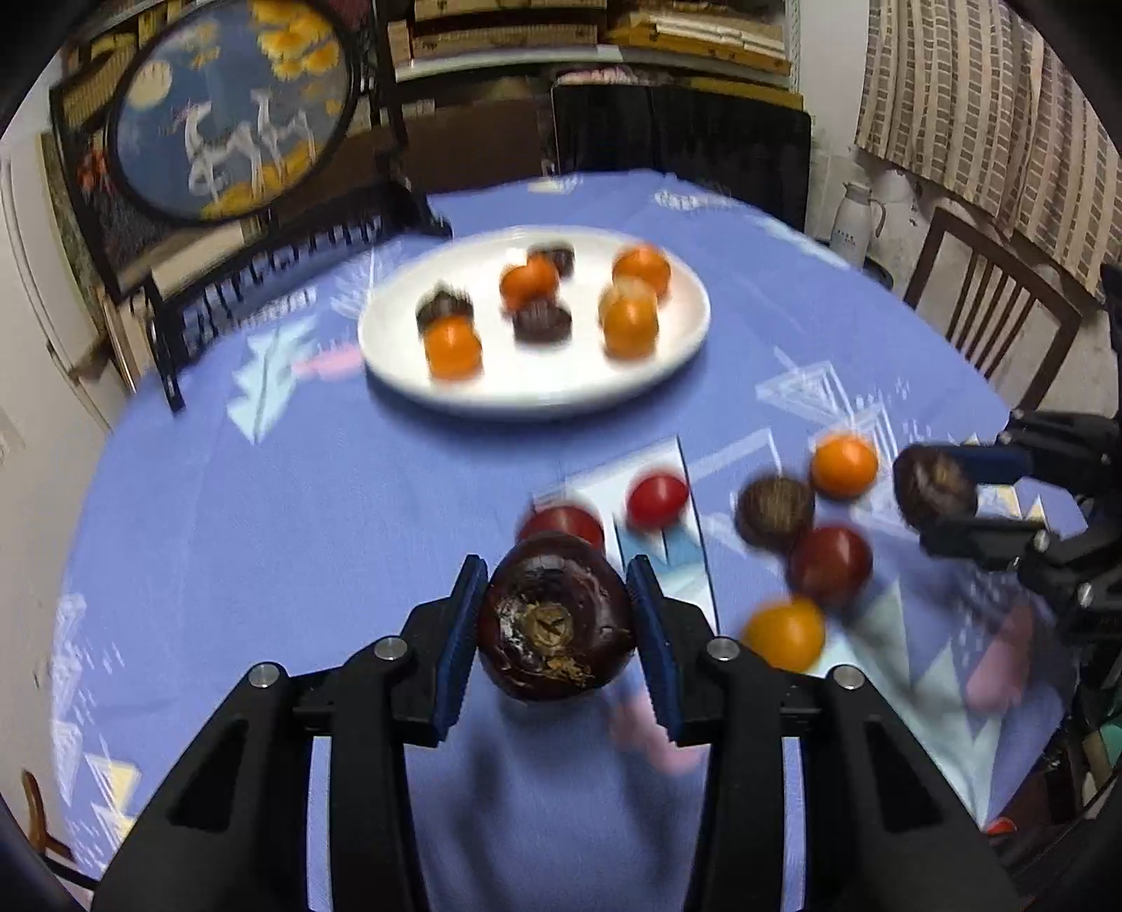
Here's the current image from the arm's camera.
Prompt: To make 'the orange at (785, 635) is ___ the camera than the white jug at (850, 236)' false, which would you put in the blank, farther from or closer to?
Response: Farther from.

Prompt: If this photo were flipped left-to-right, would the white jug at (850, 236) be to the right or left of the red cherry tomato at (660, 495)?
Response: Left.

Prompt: A tool is carried from the red cherry tomato at (660, 495) straight over to the white jug at (850, 236). Does it head left or right in the picture?
Response: Right.

Prompt: The orange at (785, 635) would fall on which page of a book spread, right or left, if the image is printed mirrored?
Response: Left.

